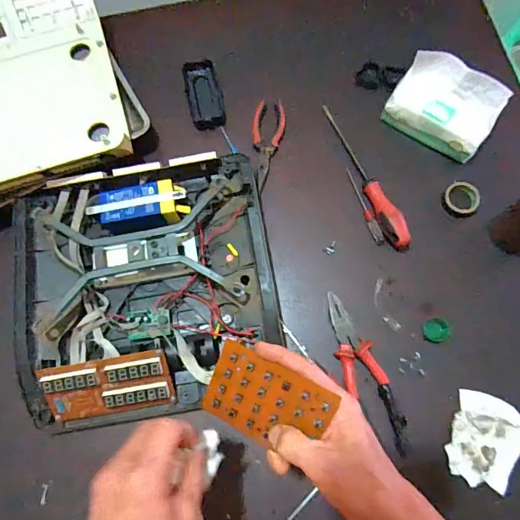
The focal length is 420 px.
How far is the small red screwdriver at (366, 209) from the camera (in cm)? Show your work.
Edges: (347, 168), (381, 245)
Physical span parallel to the image plane: about 12.1 cm
Span in the image = sqrt((381 - 347)^2 + (245 - 168)^2) = 84 px
Distance = focal length * physical span / span in the image = 420 * 12.1 / 84 = 60.5 cm
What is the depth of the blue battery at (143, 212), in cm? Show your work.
Edges: (97, 220), (186, 200)
Physical span parallel to the image plane: about 12.5 cm
Span in the image = sqrt((186 - 97)^2 + (220 - 200)^2) = 91 px
Distance = focal length * physical span / span in the image = 420 * 12.5 / 91 = 57.7 cm
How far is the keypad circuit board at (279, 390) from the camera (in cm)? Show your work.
Edges: (214, 371), (324, 433)
Physical span parallel to the image plane: about 10.9 cm
Span in the image = sqrt((324 - 214)^2 + (433 - 371)^2) = 126 px
Distance = focal length * physical span / span in the image = 420 * 10.9 / 126 = 36.3 cm
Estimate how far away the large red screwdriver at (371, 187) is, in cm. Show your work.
Edges: (326, 105), (399, 250)
Physical span parallel to the image plane: about 23.6 cm
Span in the image = sqrt((399 - 326)^2 + (250 - 105)^2) = 162 px
Distance = focal length * physical span / span in the image = 420 * 23.6 / 162 = 61.2 cm
